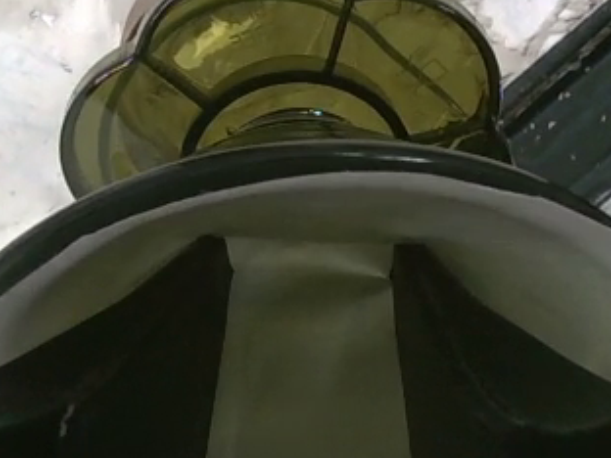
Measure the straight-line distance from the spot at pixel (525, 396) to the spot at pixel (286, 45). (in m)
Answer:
Measured in 3D, the distance from the spot at pixel (525, 396) to the spot at pixel (286, 45) is 0.099 m.
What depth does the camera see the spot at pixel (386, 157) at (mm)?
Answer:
The spot at pixel (386, 157) appears at a camera distance of 102 mm.
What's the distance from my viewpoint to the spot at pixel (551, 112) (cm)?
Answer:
Relative to the camera, the spot at pixel (551, 112) sits at a depth of 33.3 cm.
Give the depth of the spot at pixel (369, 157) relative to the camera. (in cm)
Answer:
Measured from the camera, the spot at pixel (369, 157) is 10.2 cm away.
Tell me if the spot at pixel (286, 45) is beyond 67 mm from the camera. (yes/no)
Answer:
yes
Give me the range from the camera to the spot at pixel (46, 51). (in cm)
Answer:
From where the picture was taken, the spot at pixel (46, 51) is about 28.5 cm away.
